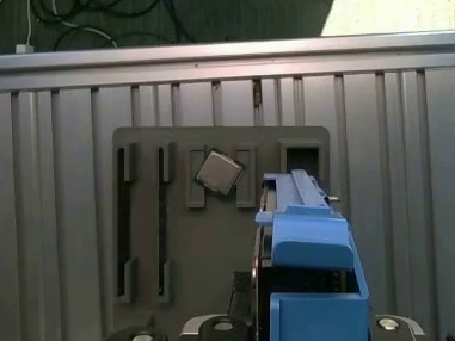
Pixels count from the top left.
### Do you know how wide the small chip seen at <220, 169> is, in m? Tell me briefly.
About 0.033m, judging by the image.

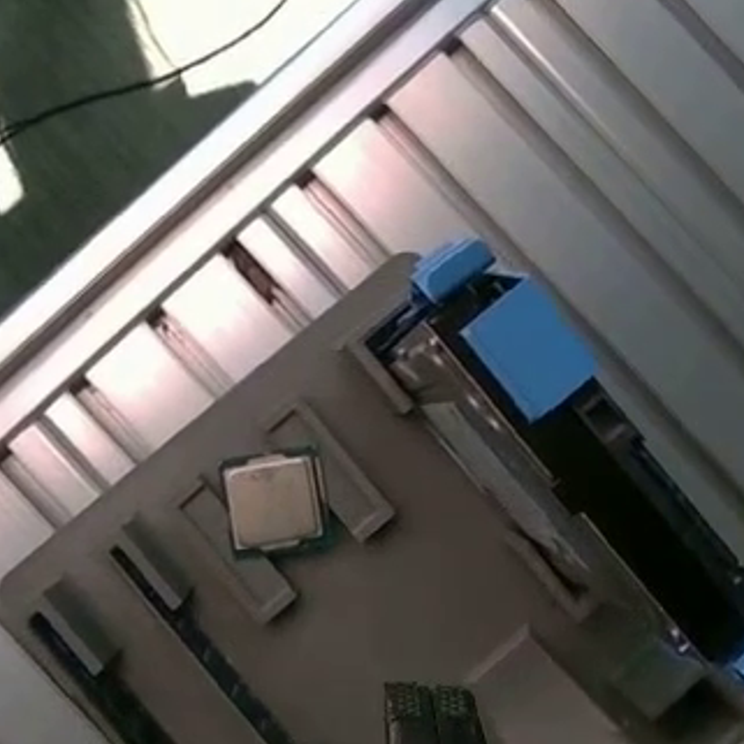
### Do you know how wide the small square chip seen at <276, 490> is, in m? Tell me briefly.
About 0.036m, judging by the image.

